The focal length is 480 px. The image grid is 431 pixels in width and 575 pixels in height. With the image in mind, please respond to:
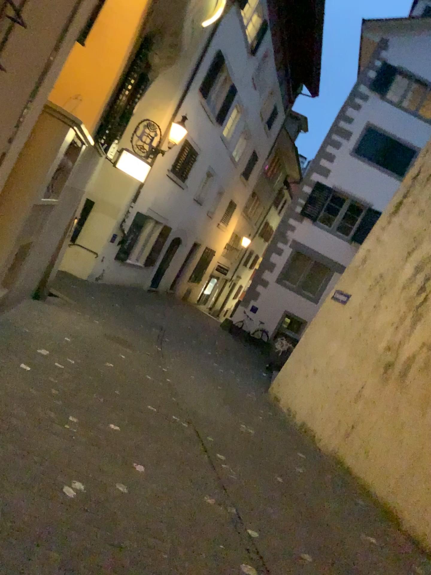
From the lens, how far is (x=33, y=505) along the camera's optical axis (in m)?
2.32

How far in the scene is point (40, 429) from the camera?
3240 millimetres

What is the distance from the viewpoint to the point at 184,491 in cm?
347

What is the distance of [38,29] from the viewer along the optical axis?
2385 millimetres

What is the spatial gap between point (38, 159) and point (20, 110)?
1.86 metres

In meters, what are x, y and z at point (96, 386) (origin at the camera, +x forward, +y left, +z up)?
(4.87, 1.20, -1.06)

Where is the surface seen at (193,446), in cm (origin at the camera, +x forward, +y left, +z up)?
(466, 21, -161)

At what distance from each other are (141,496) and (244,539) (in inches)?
30.3

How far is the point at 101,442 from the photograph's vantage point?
357cm

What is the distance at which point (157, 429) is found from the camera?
4.61 meters

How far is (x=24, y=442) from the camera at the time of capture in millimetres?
2924

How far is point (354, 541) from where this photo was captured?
4.08m

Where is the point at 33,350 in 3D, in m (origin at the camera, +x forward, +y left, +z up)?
(4.91, 1.85, -0.71)

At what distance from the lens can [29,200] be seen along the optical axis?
453 centimetres
